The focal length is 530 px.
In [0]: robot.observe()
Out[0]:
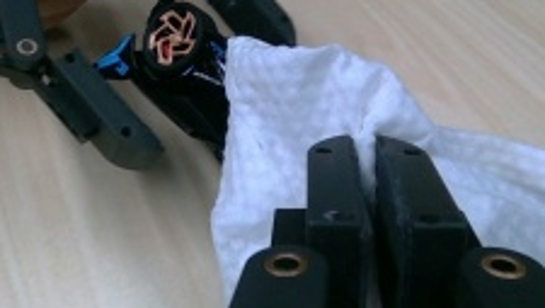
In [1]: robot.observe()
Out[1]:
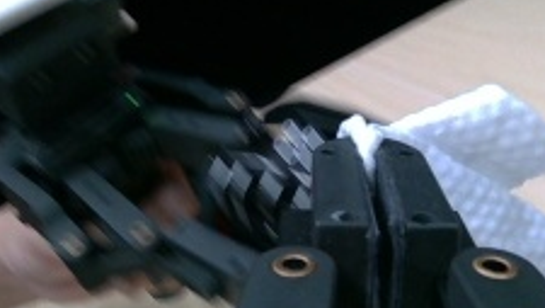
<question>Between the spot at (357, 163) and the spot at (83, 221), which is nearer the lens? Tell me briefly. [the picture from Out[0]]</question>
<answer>The spot at (357, 163) is closest.</answer>
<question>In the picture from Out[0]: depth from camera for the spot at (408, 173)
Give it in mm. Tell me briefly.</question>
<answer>The depth is 84mm.</answer>
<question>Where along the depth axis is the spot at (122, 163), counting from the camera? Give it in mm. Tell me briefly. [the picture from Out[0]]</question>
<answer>The camera is 166mm from the spot at (122, 163).</answer>
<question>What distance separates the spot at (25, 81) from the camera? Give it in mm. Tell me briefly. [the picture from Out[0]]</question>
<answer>It's 158mm away.</answer>
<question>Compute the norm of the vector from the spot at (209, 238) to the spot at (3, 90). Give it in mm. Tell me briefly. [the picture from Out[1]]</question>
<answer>~87mm</answer>
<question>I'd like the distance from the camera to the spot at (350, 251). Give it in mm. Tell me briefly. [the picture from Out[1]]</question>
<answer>About 74mm from the camera.</answer>
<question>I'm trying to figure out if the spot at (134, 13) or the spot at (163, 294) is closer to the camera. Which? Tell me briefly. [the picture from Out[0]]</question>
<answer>It looks like the spot at (163, 294) is nearer.</answer>
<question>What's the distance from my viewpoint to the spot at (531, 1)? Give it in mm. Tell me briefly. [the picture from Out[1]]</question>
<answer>I'd estimate 505mm.</answer>
